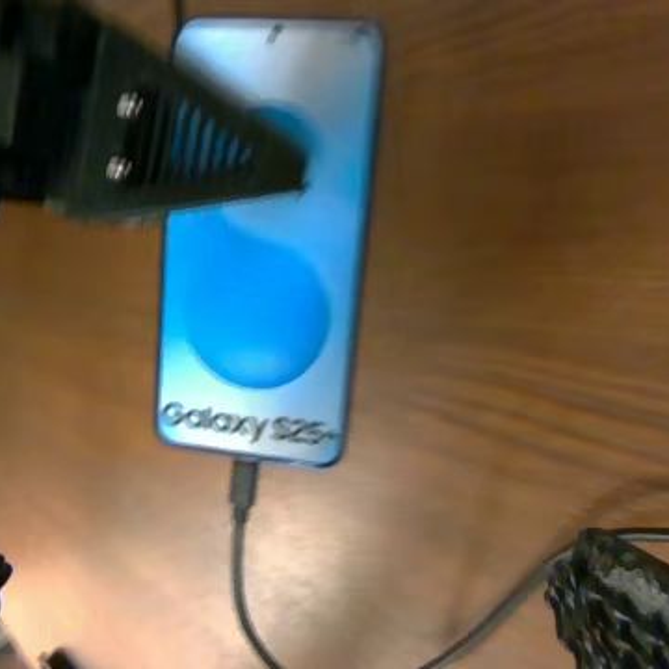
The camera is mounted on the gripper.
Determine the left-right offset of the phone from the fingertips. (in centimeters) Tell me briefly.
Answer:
0.9 cm left, roughly.
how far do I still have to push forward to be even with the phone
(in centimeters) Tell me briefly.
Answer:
Around 13.5 cm to go.
